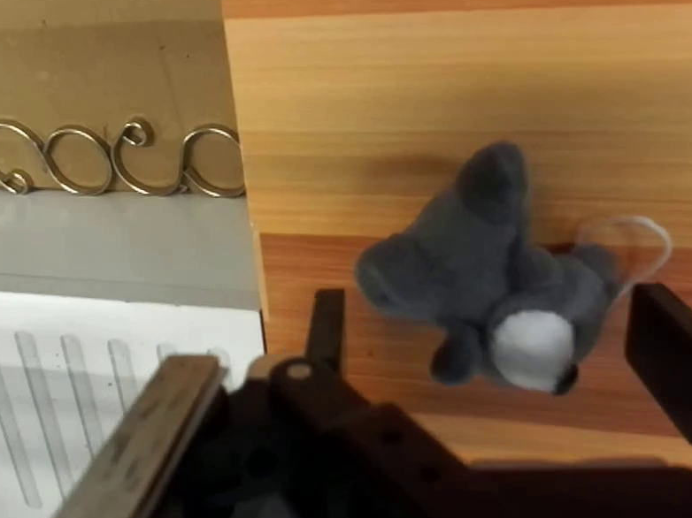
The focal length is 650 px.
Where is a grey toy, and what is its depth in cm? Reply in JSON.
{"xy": [457, 276], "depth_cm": 15.5}
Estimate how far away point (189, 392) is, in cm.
11.1
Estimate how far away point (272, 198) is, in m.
0.186
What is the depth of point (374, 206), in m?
0.181
